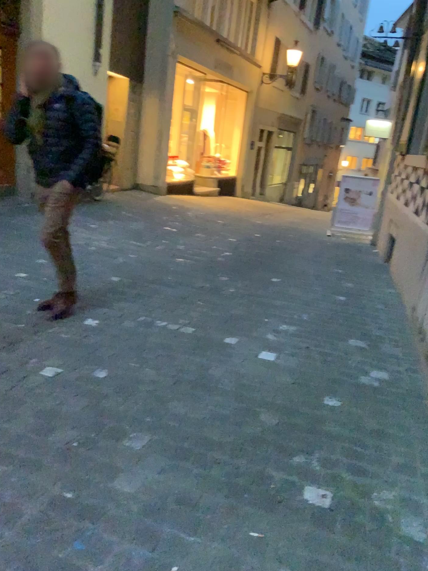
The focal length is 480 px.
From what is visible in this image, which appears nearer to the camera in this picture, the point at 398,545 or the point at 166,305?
the point at 398,545

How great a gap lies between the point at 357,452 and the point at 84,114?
2443 millimetres

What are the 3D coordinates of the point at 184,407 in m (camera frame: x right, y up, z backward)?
(-0.14, -0.59, -2.34)

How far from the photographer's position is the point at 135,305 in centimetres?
359

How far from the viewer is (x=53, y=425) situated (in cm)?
209

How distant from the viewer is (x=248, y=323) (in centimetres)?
347

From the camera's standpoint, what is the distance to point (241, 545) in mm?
1561

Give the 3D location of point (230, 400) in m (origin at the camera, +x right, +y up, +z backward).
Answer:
(0.08, -0.58, -2.44)

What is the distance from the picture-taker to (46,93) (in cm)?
291

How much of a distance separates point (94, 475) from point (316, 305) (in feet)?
8.57

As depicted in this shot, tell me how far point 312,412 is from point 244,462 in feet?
1.86

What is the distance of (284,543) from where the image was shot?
159 cm

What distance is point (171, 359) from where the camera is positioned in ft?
9.22

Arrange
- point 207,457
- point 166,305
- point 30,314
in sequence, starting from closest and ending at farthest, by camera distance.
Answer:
point 207,457 → point 30,314 → point 166,305

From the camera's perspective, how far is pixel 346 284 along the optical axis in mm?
4782

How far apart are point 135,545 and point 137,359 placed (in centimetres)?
131

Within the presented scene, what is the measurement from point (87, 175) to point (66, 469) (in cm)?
190

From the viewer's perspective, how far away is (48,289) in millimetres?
3715

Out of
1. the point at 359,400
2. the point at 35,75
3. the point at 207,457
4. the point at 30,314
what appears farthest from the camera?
the point at 30,314

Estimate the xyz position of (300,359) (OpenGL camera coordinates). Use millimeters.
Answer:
(533, -455, -2968)

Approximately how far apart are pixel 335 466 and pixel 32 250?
3647 millimetres

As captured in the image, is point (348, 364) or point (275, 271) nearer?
point (348, 364)

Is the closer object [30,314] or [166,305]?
[30,314]
